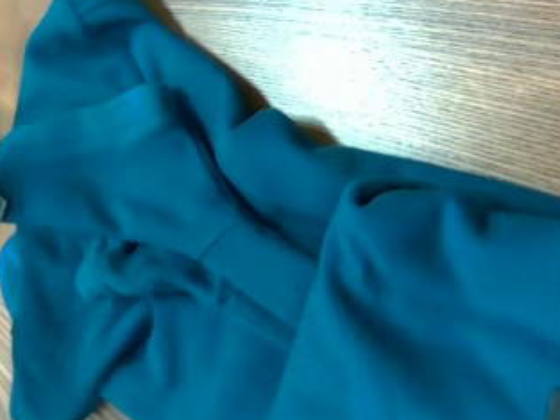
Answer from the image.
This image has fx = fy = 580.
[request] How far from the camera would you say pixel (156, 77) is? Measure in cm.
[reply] 32.9 cm.
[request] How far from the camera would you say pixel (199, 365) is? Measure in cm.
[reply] 32.3 cm.
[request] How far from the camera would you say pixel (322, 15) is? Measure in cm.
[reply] 28.5 cm.
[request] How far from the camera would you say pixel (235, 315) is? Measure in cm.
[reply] 30.6 cm.
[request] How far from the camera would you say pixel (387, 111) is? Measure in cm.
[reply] 26.4 cm.
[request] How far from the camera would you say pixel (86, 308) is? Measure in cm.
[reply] 37.3 cm.
